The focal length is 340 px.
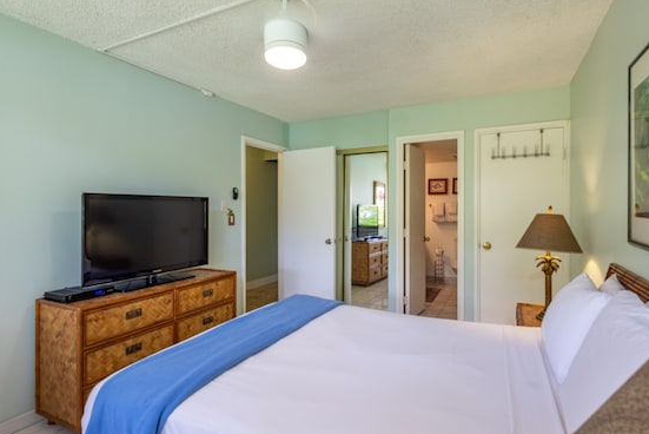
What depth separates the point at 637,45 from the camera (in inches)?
56.0

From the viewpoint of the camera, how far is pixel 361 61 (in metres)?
2.59

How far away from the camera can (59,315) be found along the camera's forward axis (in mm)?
2086

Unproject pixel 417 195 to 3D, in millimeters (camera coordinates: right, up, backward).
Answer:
(1148, 269, -4091)

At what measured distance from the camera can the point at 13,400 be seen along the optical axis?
216 cm

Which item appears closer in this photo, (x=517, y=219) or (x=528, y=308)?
(x=528, y=308)

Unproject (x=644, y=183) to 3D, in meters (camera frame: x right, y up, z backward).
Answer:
(1.31, 0.14, -1.31)

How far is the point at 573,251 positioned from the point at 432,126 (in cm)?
193

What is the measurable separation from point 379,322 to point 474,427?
1003 mm

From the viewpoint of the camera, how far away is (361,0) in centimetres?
183

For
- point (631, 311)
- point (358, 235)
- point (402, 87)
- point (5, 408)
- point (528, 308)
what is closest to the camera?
point (631, 311)

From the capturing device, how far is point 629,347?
0.90 meters

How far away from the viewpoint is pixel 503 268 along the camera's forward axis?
3.24m

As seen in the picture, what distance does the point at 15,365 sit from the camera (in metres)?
2.18

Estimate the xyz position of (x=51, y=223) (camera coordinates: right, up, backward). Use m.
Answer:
(-1.75, -0.04, -2.30)

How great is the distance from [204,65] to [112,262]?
1613 millimetres

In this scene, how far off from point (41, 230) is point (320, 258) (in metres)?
2.55

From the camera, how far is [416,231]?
406cm

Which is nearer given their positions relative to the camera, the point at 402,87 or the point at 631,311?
the point at 631,311

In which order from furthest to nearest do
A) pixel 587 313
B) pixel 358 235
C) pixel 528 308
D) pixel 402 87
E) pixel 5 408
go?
pixel 358 235 → pixel 402 87 → pixel 528 308 → pixel 5 408 → pixel 587 313

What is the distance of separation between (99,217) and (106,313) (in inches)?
24.0

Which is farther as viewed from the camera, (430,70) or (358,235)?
(358,235)

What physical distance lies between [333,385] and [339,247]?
9.89ft
